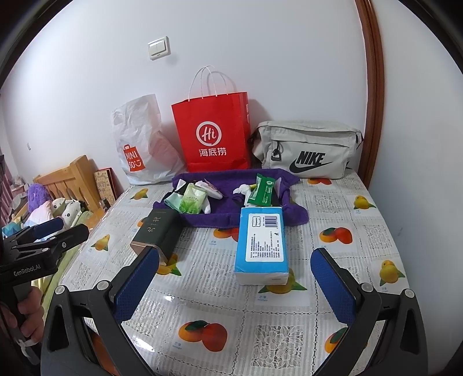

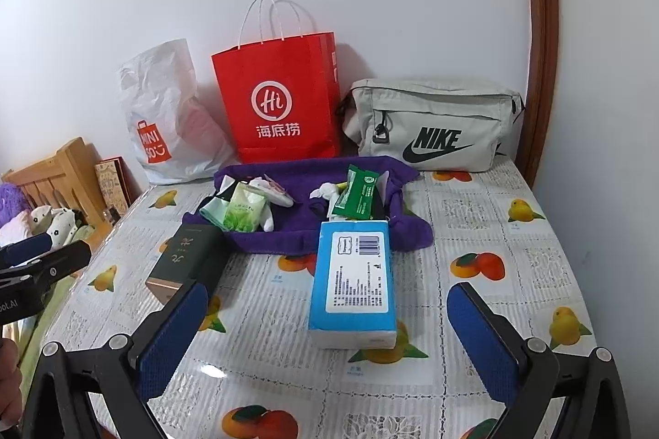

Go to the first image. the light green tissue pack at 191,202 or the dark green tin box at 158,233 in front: dark green tin box
